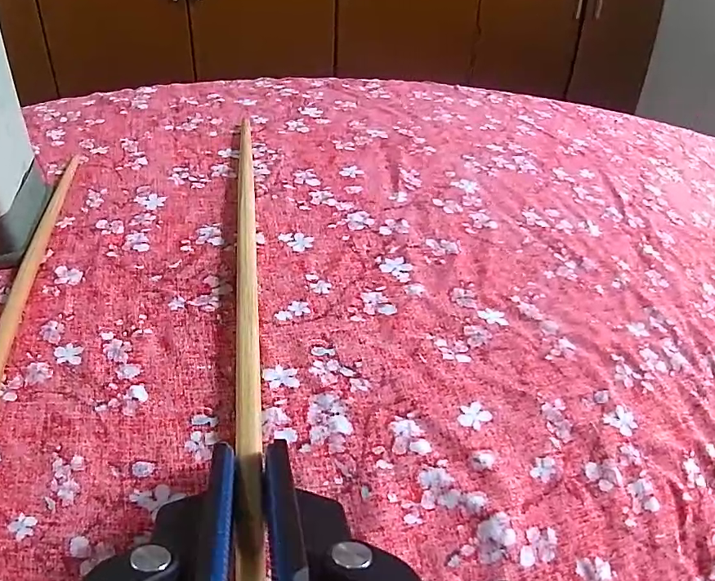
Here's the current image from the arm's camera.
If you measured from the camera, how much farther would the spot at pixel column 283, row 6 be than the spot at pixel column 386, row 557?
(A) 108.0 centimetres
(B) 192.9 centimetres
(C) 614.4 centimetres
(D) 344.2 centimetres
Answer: A
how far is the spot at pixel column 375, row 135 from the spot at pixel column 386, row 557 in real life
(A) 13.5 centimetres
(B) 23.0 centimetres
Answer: B
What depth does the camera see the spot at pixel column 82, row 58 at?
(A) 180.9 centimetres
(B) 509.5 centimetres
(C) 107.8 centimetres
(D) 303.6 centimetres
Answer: C
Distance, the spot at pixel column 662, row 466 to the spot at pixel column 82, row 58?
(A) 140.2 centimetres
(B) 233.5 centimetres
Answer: A
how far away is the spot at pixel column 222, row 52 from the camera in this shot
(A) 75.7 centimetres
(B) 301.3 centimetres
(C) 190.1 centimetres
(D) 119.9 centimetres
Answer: D
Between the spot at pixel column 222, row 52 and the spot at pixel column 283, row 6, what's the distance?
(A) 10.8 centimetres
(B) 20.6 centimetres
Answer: B
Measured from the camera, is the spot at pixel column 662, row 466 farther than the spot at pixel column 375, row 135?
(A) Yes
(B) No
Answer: B
